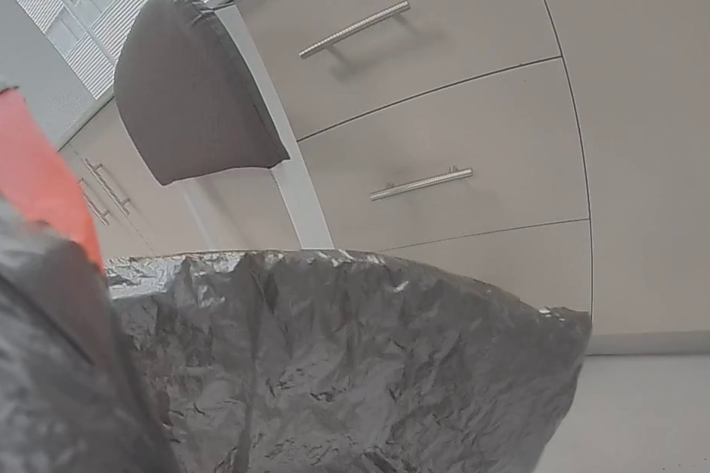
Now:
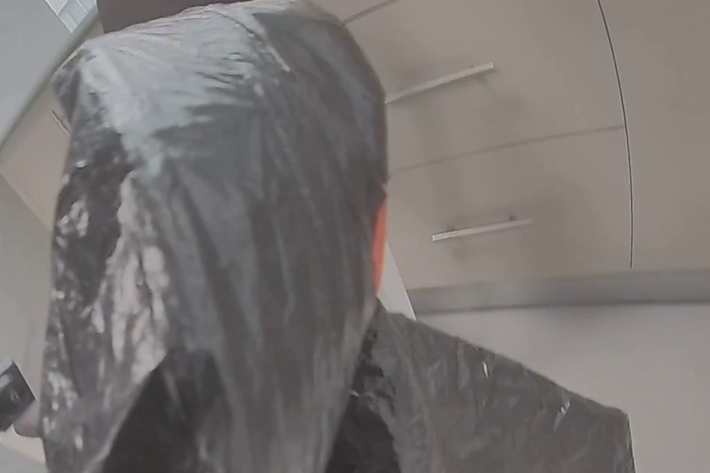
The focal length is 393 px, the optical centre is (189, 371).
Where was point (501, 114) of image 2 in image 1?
[478, 208]
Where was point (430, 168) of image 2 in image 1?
[413, 249]
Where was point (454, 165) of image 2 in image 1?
[435, 248]
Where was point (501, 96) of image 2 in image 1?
[478, 194]
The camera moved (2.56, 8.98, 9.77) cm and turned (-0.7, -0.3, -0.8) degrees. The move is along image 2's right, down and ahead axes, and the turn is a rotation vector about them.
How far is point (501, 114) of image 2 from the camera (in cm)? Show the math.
In image 1: (478, 208)
Lens distortion: too large to triangulate
Depth ≈ 35.6 cm
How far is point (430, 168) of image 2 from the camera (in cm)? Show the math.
In image 1: (413, 249)
Lens distortion: too large to triangulate
Depth ≈ 46.9 cm
